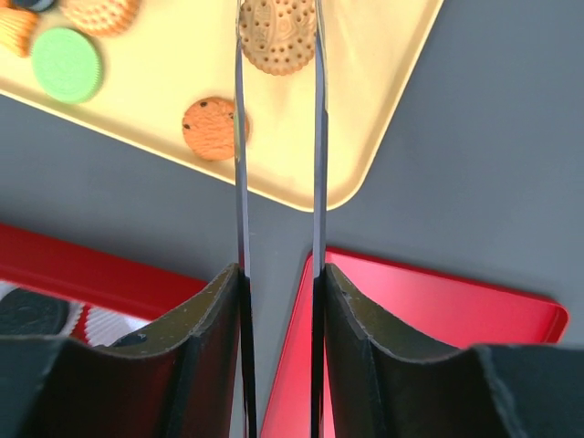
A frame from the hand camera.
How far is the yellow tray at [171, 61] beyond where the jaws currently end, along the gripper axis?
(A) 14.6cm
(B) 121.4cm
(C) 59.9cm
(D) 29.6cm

(A)

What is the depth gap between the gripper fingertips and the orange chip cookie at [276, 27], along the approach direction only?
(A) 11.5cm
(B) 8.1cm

(A)

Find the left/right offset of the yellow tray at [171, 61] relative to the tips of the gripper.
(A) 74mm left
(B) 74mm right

(A)

